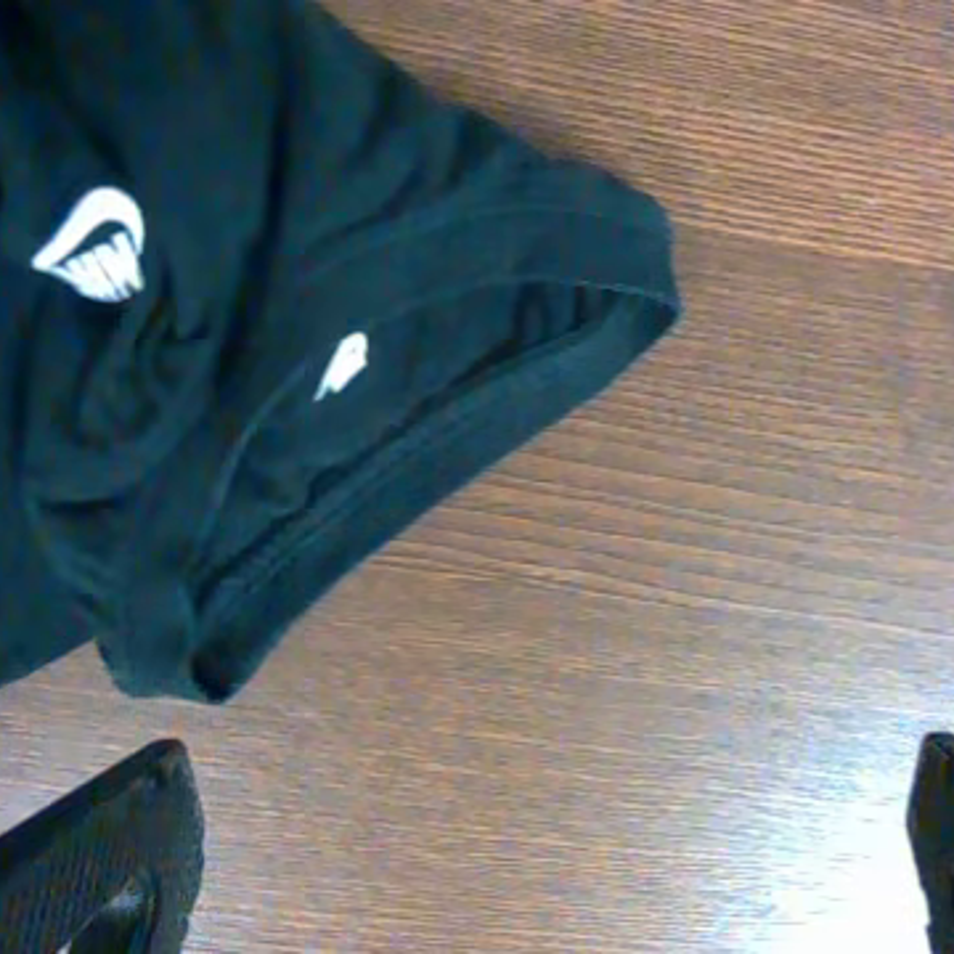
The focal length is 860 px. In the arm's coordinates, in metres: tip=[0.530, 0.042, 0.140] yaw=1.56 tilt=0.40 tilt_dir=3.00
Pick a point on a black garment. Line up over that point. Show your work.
Black garment: at (115, 459)
Going straight down, the gripper lands at: (528, 569)
Error right in the picture ≈ -0.101 m
Error up in the picture ≈ 0.030 m
Picture right, in the arm's axes = (cos(yaw), sin(yaw)) = (cos(1.56), sin(1.56)) = (0.011, 1.000)
Picture up, in the arm's axes = (-sin(yaw), cos(yaw)) = (-1.000, 0.011)
Move = error right · picture right + error up · picture up = -0.101 · (0.011, 1.000) + 0.030 · (-1.000, 0.011) = (-0.031, -0.101) m
Goal = tip + move = (0.530, 0.042) + (-0.031, -0.101) = (0.499, -0.059) m
Distance to move = √((-0.031)² + (-0.101)²) = 0.106 m
Lined up before moving (within 0.02 m)? 0.106 ≥ 0.02, so no
